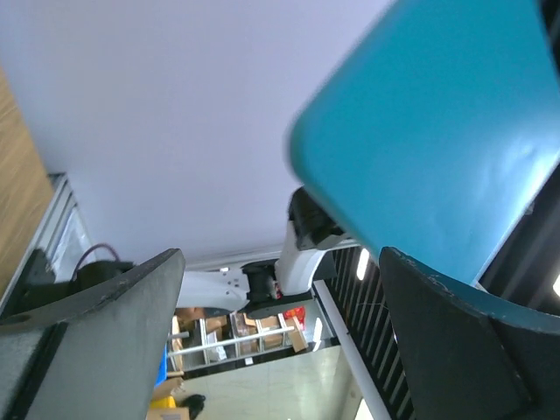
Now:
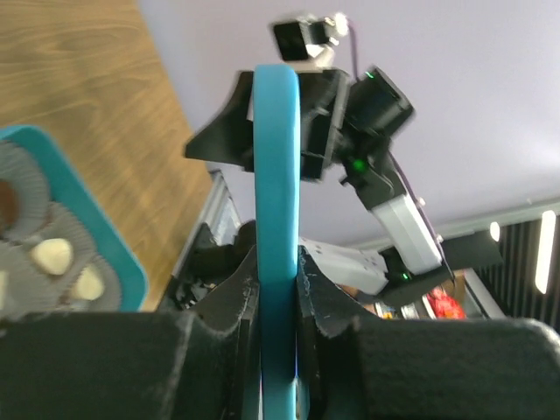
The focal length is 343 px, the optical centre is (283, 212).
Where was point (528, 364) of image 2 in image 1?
on the gripper
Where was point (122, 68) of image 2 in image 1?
out of view
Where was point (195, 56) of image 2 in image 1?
[40, 38]
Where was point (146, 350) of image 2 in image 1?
on the gripper
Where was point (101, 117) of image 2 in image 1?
out of view
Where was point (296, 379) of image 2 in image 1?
moved
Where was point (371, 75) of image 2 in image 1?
moved
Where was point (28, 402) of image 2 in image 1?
on the gripper
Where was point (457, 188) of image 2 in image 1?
hidden
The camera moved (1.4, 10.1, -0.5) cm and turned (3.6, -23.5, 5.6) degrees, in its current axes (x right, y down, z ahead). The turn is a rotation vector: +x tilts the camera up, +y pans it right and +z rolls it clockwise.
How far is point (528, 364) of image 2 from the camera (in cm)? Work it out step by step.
Same point in image 1: it moves with the camera, so can't triangulate
Estimated depth: about 3.1 cm
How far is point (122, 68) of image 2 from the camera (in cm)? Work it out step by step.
Same point in image 1: out of view, so can't triangulate
Estimated depth: about 50.4 cm
